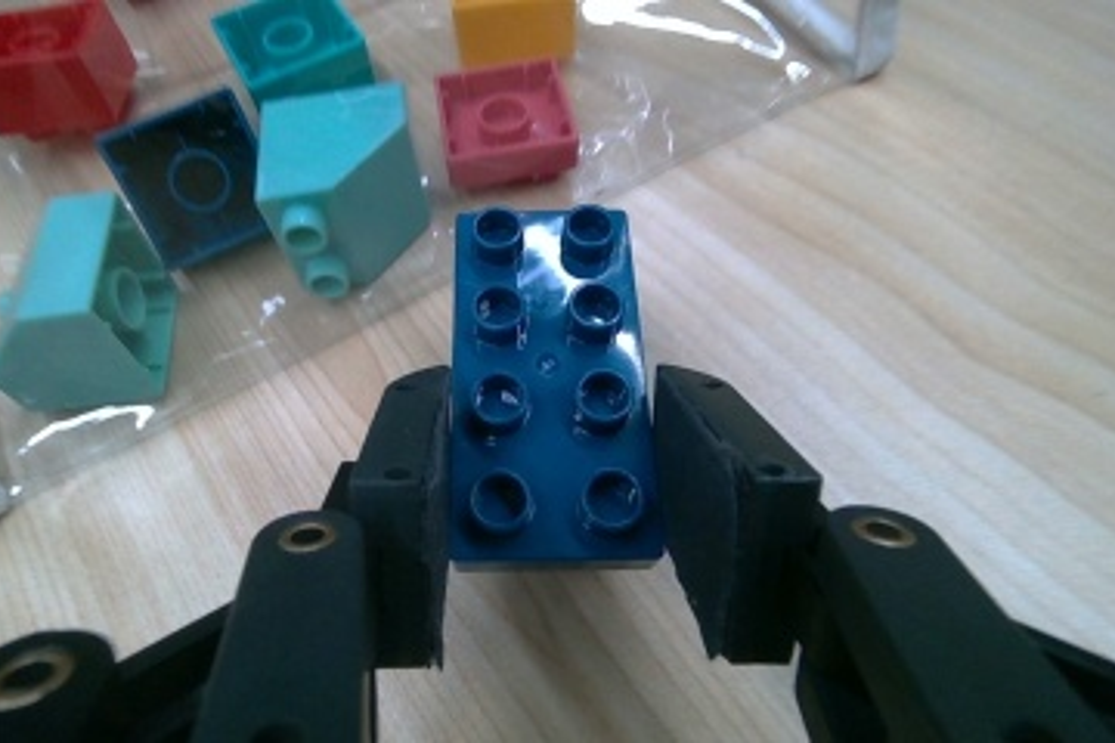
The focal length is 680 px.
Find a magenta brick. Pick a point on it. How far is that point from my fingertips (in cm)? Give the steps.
Where the fingertips would meet: pixel (547, 411), depth ≈ 11.2 cm
Magenta brick: pixel (503, 103), depth ≈ 16.7 cm
Forward = object depth - fingertip depth = 16.7 - 11.2 = 5.5 cm
Right of the fingertips ≈ -0.7 cm
Down from the fingertips ≈ -7.3 cm
Straight-line distance = √(forward² + right² + down²) = √(5.5² + (-0.7)² + (-7.3)²) = 9.2 cm
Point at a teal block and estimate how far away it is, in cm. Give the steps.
Pixel: (78, 357)
Edges: (69, 407), (95, 192)
Span in the image = √((95 - 69)² + (407 - 192)²) = 217 px
Real span ≈ 4.5 cm
Depth = focal length · real span / span in the image = 680 · 4.5 / 217 = 14.1 cm
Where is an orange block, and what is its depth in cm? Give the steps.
Pixel: (531, 32)
Edges: (456, 34), (574, 34)
Span in the image = 574 - 456 = 118 px
Real span ≈ 3.0 cm
Depth = focal length · real span / span in the image = 680 · 3.0 / 118 = 17.3 cm
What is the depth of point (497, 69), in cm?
17.0
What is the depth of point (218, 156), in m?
0.153
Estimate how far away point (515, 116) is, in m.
0.169
